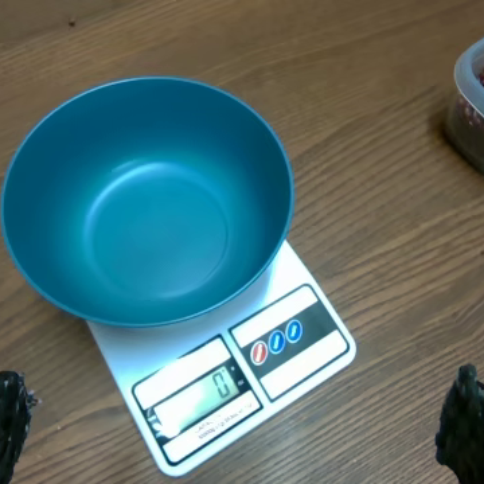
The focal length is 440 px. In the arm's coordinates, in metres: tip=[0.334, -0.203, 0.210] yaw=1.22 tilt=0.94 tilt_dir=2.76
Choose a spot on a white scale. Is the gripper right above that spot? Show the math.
White scale: pixel (211, 370)
Spot straight below the gripper: (224, 446)
Gap right in the image ≈ -0.010 m
Gap up in the image ≈ 0.045 m
Image right, in the arm's axes = (cos(yaw), sin(yaw)) = (cos(1.22), sin(1.22)) = (0.344, 0.939)
Image up, in the arm's axes = (-sin(yaw), cos(yaw)) = (-0.939, 0.344)
Move = gap right × image right + gap up × image up = -0.010 × (0.344, 0.939) + 0.045 × (-0.939, 0.344) = (-0.046, 0.006) m
Target = tip + move = (0.334, -0.203) + (-0.046, 0.006) = (0.288, -0.197) m
Distance to move = √((-0.046)² + 0.006²) = 0.046 m
Lined up (within 0.02 m)? 0.046 ≥ 0.02, so no
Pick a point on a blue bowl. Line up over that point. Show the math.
Blue bowl: pixel (149, 188)
Spot straight below the gripper: (224, 446)
Gap right in the image ≈ -0.060 m
Gap up in the image ≈ 0.169 m
Image right, in the arm's axes = (cos(yaw), sin(yaw)) = (cos(1.22), sin(1.22)) = (0.344, 0.939)
Image up, in the arm's axes = (-sin(yaw), cos(yaw)) = (-0.939, 0.344)
Move = gap right × image right + gap up × image up = -0.060 × (0.344, 0.939) + 0.169 × (-0.939, 0.344) = (-0.179, 0.002) m
Target = tip + move = (0.334, -0.203) + (-0.179, 0.002) = (0.155, -0.201) m
Distance to move = √((-0.179)² + 0.002²) = 0.179 m
Lined up already (within 0.02 m)? 0.179 ≥ 0.02, so no
